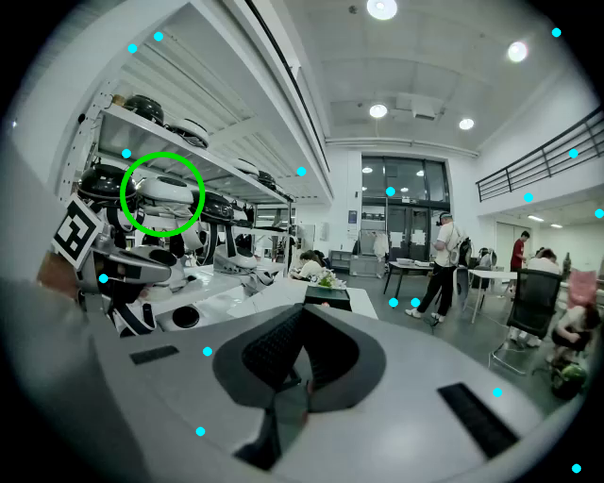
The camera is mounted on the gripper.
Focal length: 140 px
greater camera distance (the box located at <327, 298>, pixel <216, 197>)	pixel <216, 197>
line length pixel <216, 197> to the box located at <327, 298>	0.9 metres
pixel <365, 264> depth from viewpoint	4.3 metres
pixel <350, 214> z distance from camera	4.8 metres
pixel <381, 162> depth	4.8 metres
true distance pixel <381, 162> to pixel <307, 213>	3.5 metres
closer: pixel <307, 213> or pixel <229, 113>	pixel <229, 113>
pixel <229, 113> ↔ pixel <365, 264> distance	4.8 metres
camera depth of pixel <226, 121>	1.5 metres
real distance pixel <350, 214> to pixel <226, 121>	4.4 metres
